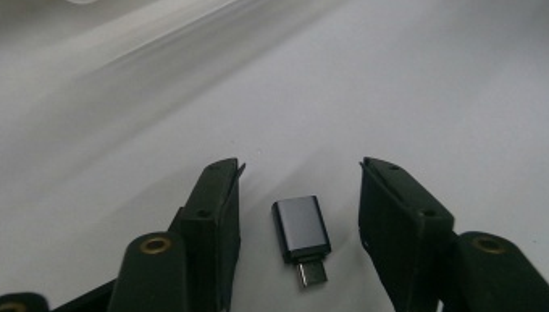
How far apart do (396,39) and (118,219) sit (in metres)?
0.141

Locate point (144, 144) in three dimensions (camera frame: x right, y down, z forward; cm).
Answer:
(-4.4, -0.4, 11.7)

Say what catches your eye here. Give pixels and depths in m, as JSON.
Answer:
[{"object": "small grey metal USB adapter", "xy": [302, 230], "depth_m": 0.106}]

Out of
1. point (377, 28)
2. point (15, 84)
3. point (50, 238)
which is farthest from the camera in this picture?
point (377, 28)

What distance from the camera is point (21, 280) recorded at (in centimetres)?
9.1

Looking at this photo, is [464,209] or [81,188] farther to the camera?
[464,209]

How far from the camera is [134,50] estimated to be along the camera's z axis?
0.446 feet

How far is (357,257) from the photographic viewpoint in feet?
0.365

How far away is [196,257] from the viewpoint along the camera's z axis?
7.0cm

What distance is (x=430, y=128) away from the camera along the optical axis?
14.3 cm

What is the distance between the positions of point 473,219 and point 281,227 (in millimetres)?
72

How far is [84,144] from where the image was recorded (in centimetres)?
11.4

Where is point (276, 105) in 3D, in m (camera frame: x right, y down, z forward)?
(0.001, -0.019, 0.135)

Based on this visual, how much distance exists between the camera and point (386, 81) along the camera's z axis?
0.152m

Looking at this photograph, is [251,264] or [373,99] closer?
[251,264]

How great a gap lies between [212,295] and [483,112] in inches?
5.48

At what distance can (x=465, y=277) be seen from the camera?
0.061m

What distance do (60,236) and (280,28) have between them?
117 mm
